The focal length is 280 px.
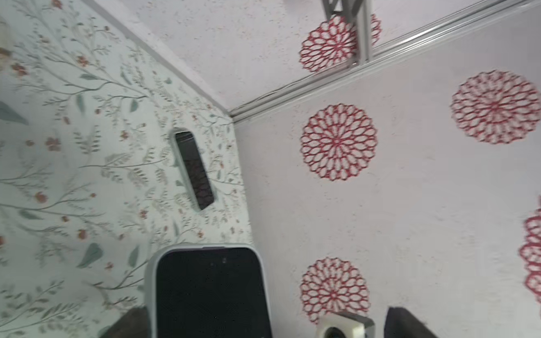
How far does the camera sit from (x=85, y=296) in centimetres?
29.5

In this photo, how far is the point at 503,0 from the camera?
646mm

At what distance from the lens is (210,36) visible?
594 millimetres

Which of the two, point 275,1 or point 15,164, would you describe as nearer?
point 15,164

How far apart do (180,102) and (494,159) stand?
2.317ft

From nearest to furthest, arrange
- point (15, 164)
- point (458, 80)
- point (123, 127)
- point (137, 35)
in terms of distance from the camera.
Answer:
point (15, 164)
point (123, 127)
point (137, 35)
point (458, 80)

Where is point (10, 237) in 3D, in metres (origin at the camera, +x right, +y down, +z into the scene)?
(-0.234, 0.058, 0.250)

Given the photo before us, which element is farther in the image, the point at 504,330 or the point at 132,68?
the point at 504,330

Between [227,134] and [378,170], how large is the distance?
0.408 metres

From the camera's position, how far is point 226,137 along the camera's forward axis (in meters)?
0.739

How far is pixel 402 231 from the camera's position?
0.664 meters

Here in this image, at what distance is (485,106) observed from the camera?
0.649 m

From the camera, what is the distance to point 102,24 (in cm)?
42.8

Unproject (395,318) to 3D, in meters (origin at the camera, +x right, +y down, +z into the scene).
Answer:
(0.042, 0.047, 0.093)

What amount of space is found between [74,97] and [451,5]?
791 mm

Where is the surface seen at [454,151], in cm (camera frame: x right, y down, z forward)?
(44.0, -3.9, 65.5)

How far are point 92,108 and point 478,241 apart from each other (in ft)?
2.522

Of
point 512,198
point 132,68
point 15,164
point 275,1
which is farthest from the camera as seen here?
point 512,198

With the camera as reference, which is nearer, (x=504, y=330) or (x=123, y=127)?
(x=123, y=127)

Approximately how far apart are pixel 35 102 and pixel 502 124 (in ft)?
2.811

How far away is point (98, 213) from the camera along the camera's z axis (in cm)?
33.4

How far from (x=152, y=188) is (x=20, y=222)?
177mm

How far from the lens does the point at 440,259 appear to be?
2.051 feet
